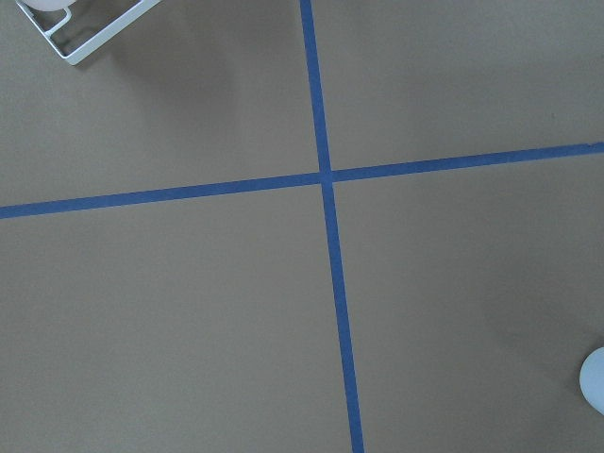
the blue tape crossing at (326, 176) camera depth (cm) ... 37.8
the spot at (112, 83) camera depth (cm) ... 37.7
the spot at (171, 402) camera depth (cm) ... 36.9
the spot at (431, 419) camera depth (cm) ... 37.4
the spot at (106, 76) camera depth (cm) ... 37.7
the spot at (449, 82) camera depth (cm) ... 38.4
